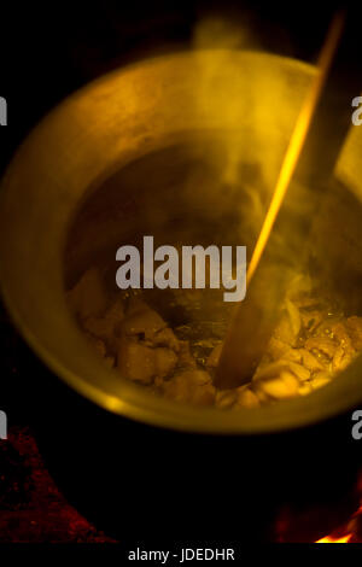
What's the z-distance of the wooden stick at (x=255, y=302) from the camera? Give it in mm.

756 millimetres

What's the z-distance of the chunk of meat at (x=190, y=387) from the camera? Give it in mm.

861 millimetres

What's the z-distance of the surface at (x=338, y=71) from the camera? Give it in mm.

628 millimetres

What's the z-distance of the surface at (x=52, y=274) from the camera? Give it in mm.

723 millimetres

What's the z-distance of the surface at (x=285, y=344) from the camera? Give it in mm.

935 millimetres

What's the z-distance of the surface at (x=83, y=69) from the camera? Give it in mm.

1140 millimetres

